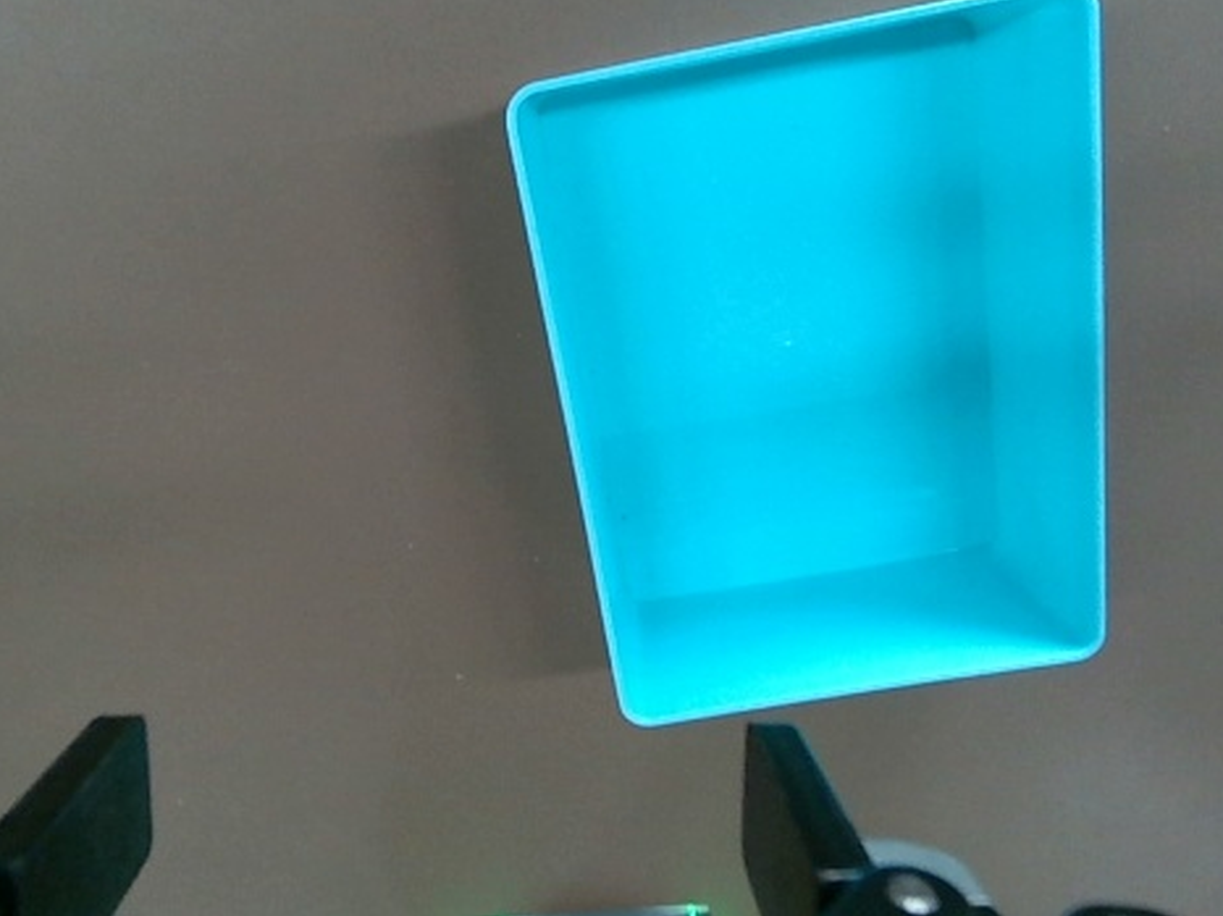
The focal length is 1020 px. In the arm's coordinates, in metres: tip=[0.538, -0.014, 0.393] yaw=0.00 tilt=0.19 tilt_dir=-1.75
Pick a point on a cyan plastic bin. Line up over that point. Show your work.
Cyan plastic bin: pixel (817, 242)
Spot straight below the gripper: (520, 268)
Offset right in the image ~ 0.156 m
Offset up in the image ~ 0.013 m
Image right, in the arm's axes = (cos(yaw), sin(yaw)) = (cos(0.00), sin(0.00)) = (1.000, 0.000)
Image up, in the arm's axes = (-sin(yaw), cos(yaw)) = (0.000, 1.000)
Move = offset right * image right + offset up * image up = 0.156 * (1.000, 0.000) + 0.013 * (0.000, 1.000) = (0.156, 0.013) m
New position = tip + move = (0.538, -0.014) + (0.156, 0.013) = (0.694, -0.001) m
Distance to move = sqrt(0.156**2 + 0.013**2) = 0.157 m
Lined up to begin with (within 0.02 m)? 0.157 >= 0.02, so no
